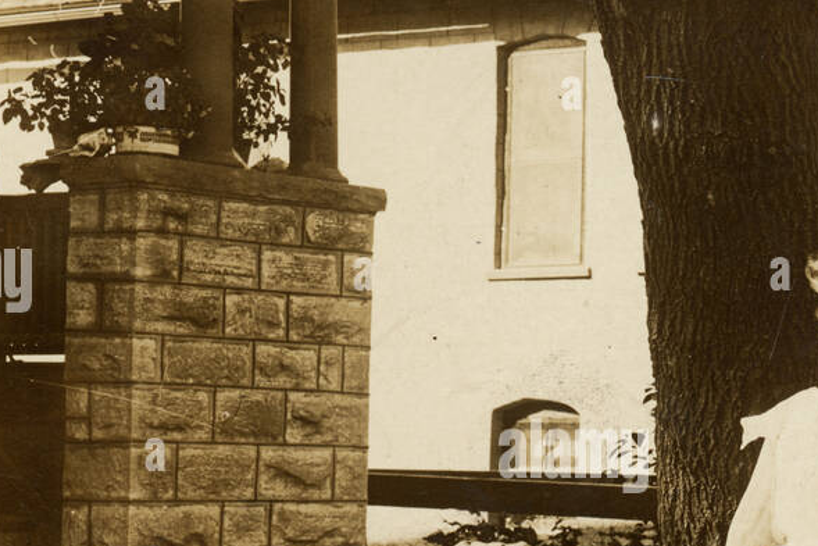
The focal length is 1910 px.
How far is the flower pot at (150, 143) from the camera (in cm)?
604.3
